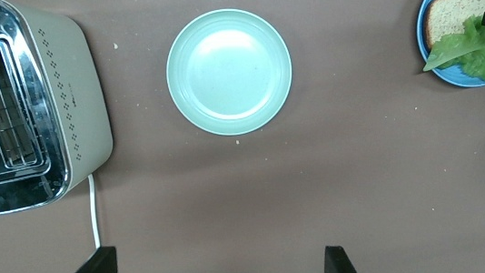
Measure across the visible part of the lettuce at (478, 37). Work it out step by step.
True size ≈ 9.6 cm
Edge pixels: (472, 76), (482, 16)
Size in the image = √((482 - 472)² + (76 - 16)²) = 61 px
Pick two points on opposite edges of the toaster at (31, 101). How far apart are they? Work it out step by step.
True size ≈ 24.3 cm
Edge pixels: (31, 7), (31, 207)
Size in the image = 207 - 7 = 200 px
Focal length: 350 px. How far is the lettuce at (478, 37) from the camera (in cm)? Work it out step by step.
Depth = focal length · true size / size in the image = 350 · 9.6 / 61 = 55.1 cm
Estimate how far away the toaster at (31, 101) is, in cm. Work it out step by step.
Depth = focal length · true size / size in the image = 350 · 24.3 / 200 = 42.5 cm
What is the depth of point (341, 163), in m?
0.618
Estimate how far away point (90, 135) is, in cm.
49.2
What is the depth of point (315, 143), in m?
0.610
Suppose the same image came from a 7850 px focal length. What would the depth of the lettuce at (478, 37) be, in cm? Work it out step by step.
Depth = focal length · true size / size in the image = 7850 · 9.6 / 61 = 1235.4 cm
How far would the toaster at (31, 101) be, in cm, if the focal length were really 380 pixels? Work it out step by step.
Depth = focal length · true size / size in the image = 380 · 24.3 / 200 = 46.2 cm
